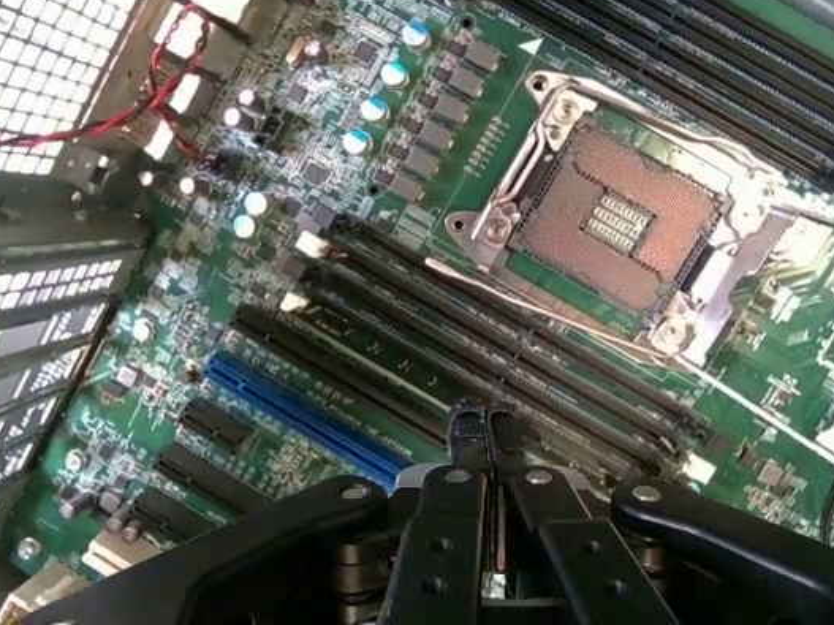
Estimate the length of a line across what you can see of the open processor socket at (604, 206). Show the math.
Real size ≈ 8.7 cm
Opposite edges: (511, 163), (751, 274)
Size in pixels = √((751 - 511)² + (274 - 163)²) = 264 px
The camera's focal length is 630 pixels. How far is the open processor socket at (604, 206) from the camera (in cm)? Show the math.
Distance from the camera = focal length · real size / size in pixels = 630 · 8.7 / 264 = 20.8 cm
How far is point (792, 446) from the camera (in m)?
0.21
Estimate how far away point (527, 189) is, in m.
0.22
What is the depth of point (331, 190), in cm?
22.3
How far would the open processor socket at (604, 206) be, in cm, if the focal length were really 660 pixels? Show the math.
Distance from the camera = focal length · real size / size in pixels = 660 · 8.7 / 264 = 21.7 cm
